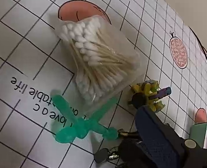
the depth at the green toy at (79, 127) (centimetres)?
Answer: ~14.3 cm
Which lies at a shorter distance from the camera: point (149, 27) or point (6, 148)?
Answer: Point (6, 148)
how far apart point (94, 72) and the green toy at (79, 127)
Report lengths in centimetres.
Answer: ~4.8 cm
Of point (174, 51) and point (94, 72), which one is farther from the camera?
Answer: Point (174, 51)
